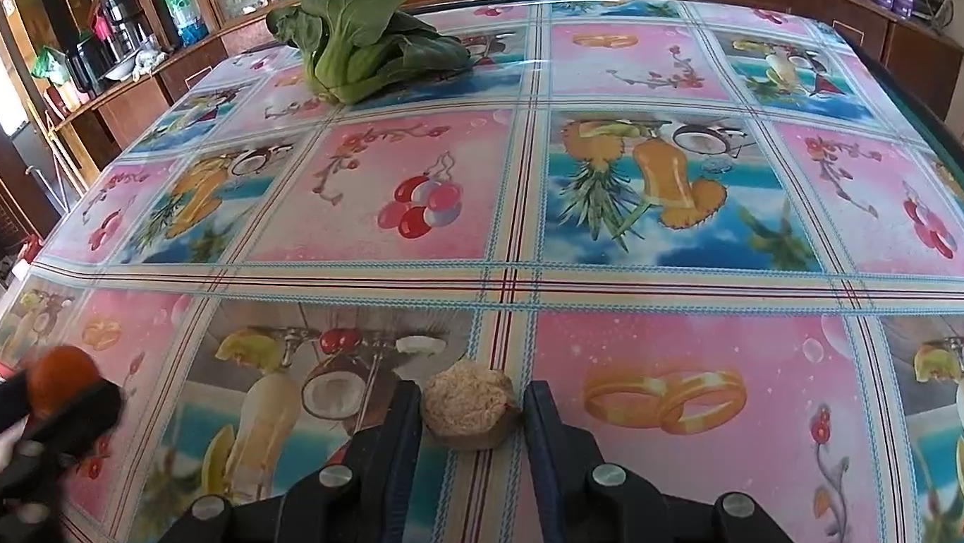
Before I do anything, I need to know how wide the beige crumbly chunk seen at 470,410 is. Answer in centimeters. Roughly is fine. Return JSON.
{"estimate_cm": 3}
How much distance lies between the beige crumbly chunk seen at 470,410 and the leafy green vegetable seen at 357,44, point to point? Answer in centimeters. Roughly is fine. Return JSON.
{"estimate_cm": 26}
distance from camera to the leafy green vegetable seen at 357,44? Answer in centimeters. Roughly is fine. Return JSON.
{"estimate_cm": 26}
